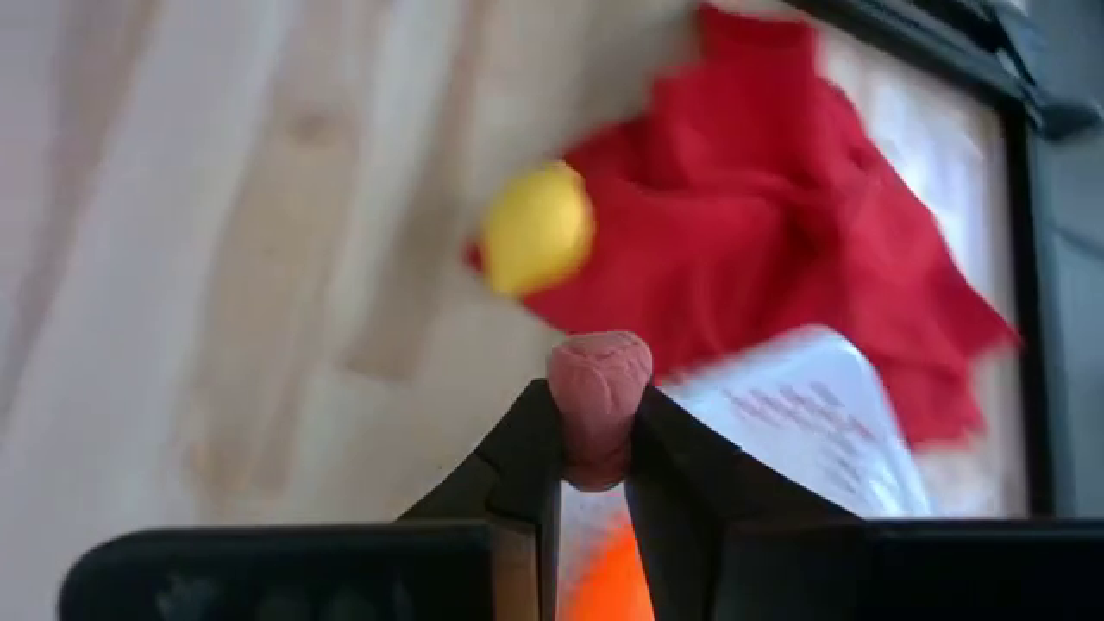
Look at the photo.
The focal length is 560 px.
Q: how wide would u say the yellow lemon is
(in m)
A: 0.05 m
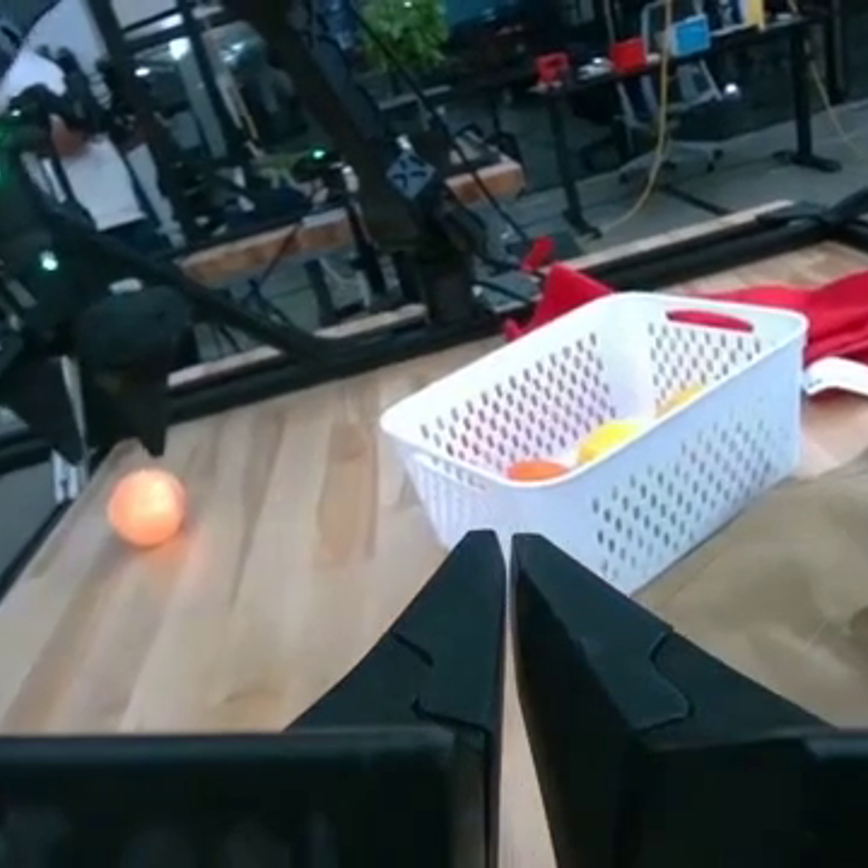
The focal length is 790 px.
Q: how wide would u say the ball at x=145, y=509 is
(in m)
A: 0.05 m
